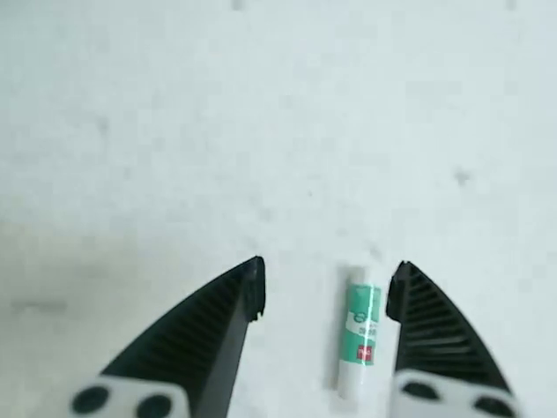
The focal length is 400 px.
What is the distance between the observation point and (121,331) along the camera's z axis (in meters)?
0.25

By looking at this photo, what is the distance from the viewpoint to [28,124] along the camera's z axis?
0.28 m

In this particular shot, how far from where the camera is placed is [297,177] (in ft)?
0.93

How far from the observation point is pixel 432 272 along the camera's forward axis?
0.27 meters

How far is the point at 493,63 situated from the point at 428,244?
6.51 inches

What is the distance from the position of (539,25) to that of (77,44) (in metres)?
0.38

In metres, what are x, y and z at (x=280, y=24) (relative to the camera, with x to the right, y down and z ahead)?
(0.002, -0.146, 0.315)

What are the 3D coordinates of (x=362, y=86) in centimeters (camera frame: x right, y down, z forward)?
(6.5, -9.4, 30.5)

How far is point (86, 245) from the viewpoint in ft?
0.85

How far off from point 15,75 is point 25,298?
0.510ft

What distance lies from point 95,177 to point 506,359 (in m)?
0.30

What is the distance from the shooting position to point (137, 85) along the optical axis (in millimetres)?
290

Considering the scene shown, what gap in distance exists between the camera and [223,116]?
290mm

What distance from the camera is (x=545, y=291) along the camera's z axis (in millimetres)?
276

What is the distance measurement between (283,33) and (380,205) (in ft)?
0.51

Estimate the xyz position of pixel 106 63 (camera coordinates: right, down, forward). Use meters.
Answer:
(-0.125, -0.106, 0.292)

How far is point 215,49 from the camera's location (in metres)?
0.30

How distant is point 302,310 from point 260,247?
50 millimetres
